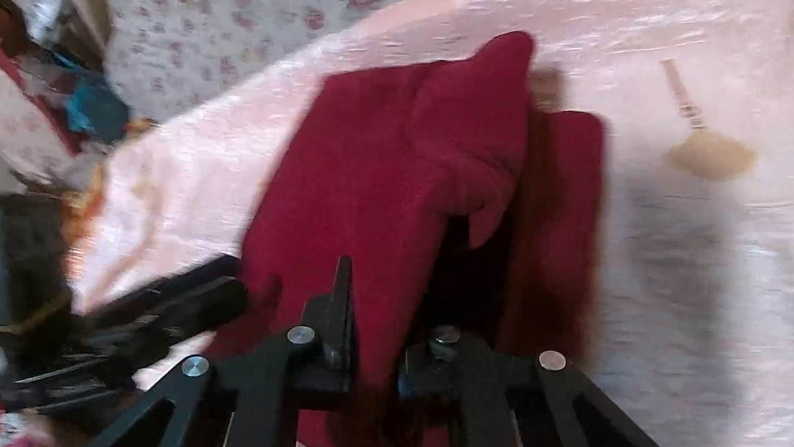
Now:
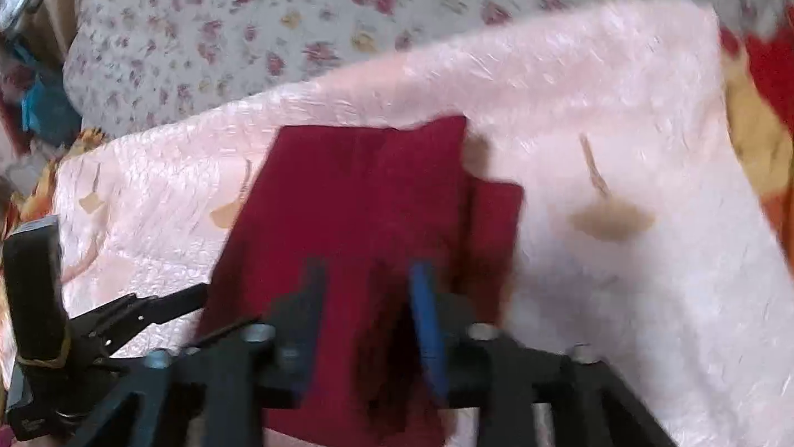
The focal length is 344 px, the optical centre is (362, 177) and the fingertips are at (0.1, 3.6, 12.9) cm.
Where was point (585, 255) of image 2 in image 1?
[686, 198]
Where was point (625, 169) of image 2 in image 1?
[716, 96]
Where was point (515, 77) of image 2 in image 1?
out of view
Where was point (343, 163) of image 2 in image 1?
[395, 106]
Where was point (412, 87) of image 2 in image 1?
[465, 15]
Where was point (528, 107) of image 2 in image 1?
[600, 28]
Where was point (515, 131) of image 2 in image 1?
[588, 57]
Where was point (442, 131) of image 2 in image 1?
[502, 53]
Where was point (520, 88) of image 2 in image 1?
[588, 5]
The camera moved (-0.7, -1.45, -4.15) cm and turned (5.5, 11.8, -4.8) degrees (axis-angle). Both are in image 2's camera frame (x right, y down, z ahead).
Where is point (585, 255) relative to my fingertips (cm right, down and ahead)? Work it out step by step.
Match in image 1: (686, 198)
Lens distortion: too large to triangulate
Estimated depth ≈ 19.2 cm
Right of the camera ≈ 15.0 cm
Down from the camera ≈ 5.2 cm
Offset = (right, down, depth) - fingertips = (15.0, 5.2, 19.2) - (0.1, 3.6, 12.9) = (14.9, 1.6, 6.3) cm
If I closed now, would that point be between the fingertips? no
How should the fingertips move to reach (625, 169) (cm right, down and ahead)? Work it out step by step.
Match in image 1: (716, 96)
Lens distortion: too large to triangulate
Estimated depth ≈ 22.3 cm
Right of the camera ≈ 21.7 cm
Down from the camera ≈ -0.7 cm
Offset = (right, down, depth) - fingertips = (21.7, -0.7, 22.3) - (0.1, 3.6, 12.9) = (21.6, -4.3, 9.4) cm
If I closed now, would that point be between the fingertips? no
